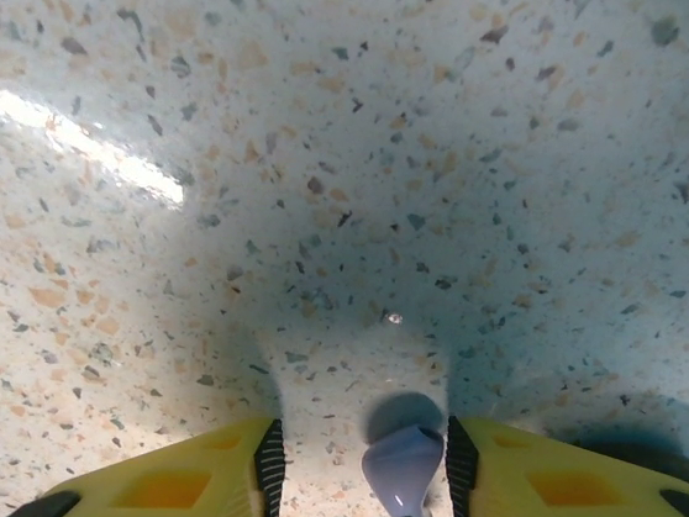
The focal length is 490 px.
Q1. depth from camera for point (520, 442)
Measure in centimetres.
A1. 7.6 centimetres

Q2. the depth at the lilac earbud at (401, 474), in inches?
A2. 3.5 inches

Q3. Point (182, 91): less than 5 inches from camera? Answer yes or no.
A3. yes

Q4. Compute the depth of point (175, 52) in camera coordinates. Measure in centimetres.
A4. 6.4 centimetres

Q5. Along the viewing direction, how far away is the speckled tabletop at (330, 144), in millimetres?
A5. 70 millimetres

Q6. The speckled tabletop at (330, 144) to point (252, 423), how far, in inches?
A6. 2.0 inches

